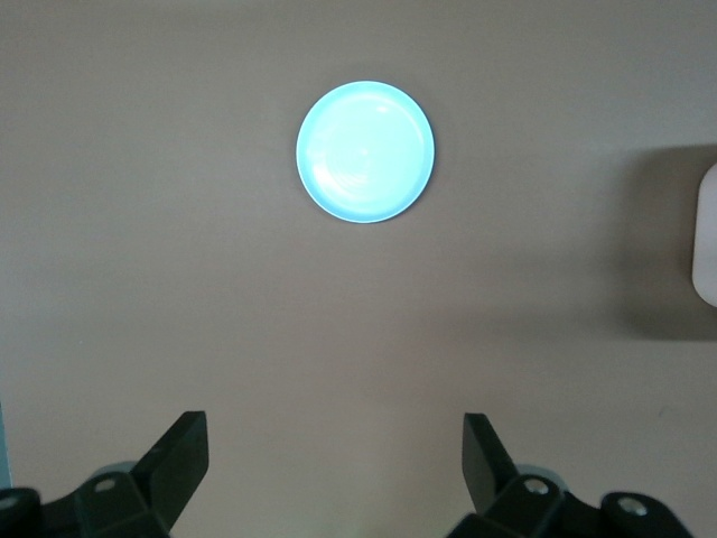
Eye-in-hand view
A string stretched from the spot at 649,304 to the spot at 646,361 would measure 8.1 cm.
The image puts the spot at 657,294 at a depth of 58.0 cm.
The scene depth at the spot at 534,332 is 60.6 cm.
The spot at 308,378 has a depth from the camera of 65.4 cm.
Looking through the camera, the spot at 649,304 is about 58.3 cm away.
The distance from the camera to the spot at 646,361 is 59.5 cm.
